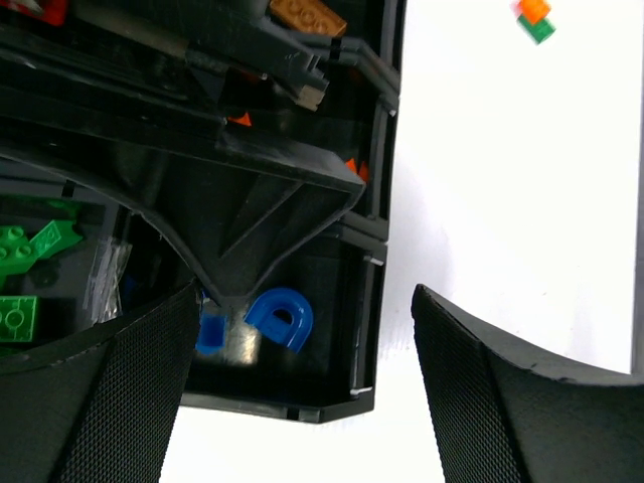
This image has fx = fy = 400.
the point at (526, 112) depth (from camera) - 0.352 m.
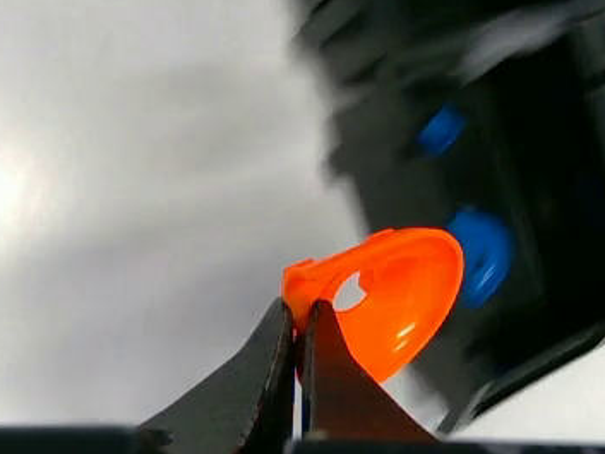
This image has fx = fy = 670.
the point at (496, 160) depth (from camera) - 0.381 m.
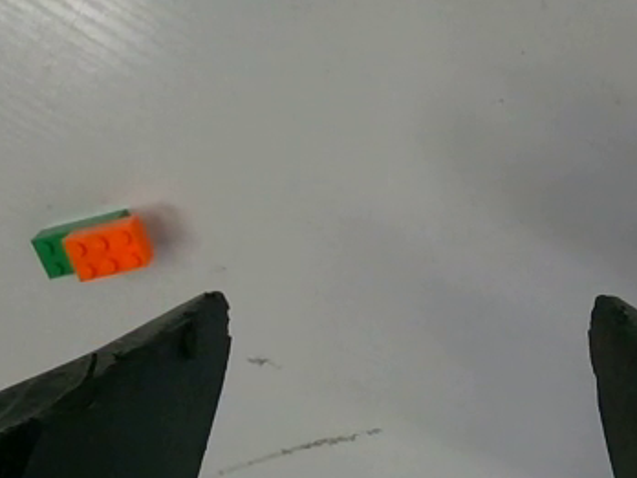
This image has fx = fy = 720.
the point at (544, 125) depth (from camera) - 0.241 m.
